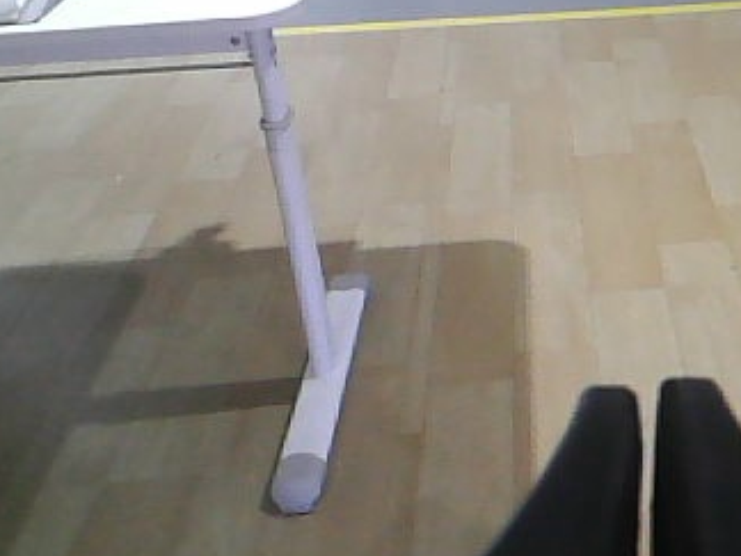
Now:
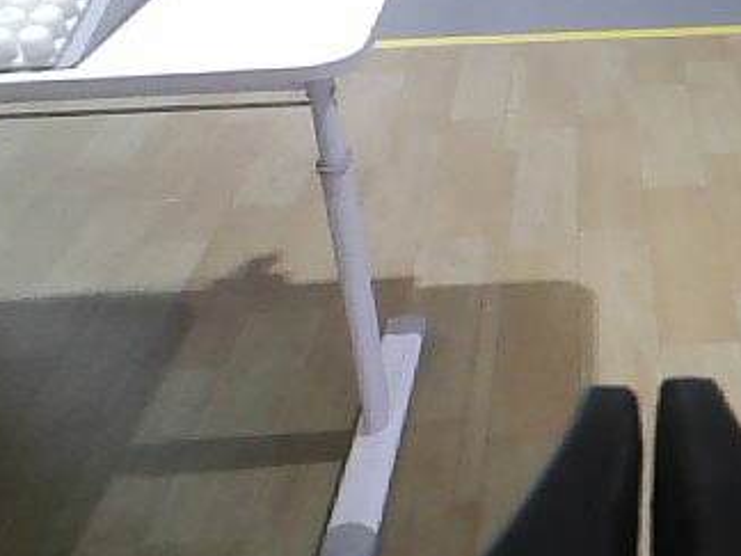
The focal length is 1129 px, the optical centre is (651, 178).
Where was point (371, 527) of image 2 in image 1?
[321, 457]
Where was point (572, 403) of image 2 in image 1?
[508, 346]
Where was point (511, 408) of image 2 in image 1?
[450, 352]
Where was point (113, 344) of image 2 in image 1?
[66, 308]
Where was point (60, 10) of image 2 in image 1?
out of view
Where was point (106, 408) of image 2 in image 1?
[63, 365]
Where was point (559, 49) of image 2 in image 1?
[492, 31]
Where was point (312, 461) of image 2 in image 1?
[262, 404]
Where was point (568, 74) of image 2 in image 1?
[501, 54]
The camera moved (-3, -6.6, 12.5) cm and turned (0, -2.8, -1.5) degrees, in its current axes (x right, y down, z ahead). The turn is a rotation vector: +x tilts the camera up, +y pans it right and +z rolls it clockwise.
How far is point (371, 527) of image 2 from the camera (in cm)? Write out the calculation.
Same point in image 1: (321, 457)
Lens distortion: small
Corrected for the turn = (321, 457) rotated by (0, 2.8, 1.5) degrees = (373, 445)
Shift in y = 445 - 527 = -82 px
Pixels from centre = 445 - 178 = 267 px
Depth = (focal length * move down - pixels from centre * move ahead) / shift = (1129 * (-6.6) - 267 * 12.5) / (-82) = (-7451.4 - 3337.5) / (-82) = -10788.9 / (-82) = 131.6 cm
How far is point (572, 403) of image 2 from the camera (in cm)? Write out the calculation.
Same point in image 1: (508, 346)
Lens distortion: small
Corrected for the turn = (508, 346) rotated by (0, 2.8, 1.5) degrees = (559, 342)
Shift in y = 342 - 403 = -61 px
Pixels from centre = 342 - 178 = 164 px
Depth = (focal length * move down - pixels from centre * move ahead) / shift = (1129 * (-6.6) - 164 * 12.5) / (-61) = (-7451.4 - 2050) / (-61) = -9501.4 / (-61) = 155.8 cm
